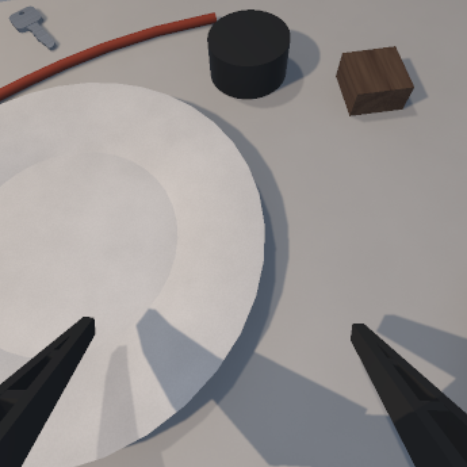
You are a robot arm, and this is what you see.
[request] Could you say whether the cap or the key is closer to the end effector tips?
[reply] The cap.
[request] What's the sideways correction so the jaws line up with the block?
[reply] Right: 8.1 cm.
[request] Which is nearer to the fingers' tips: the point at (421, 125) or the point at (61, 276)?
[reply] The point at (61, 276).
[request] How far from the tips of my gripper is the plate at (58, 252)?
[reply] 9.2 cm.
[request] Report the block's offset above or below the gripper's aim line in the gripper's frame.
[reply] Up: 9.8 cm.
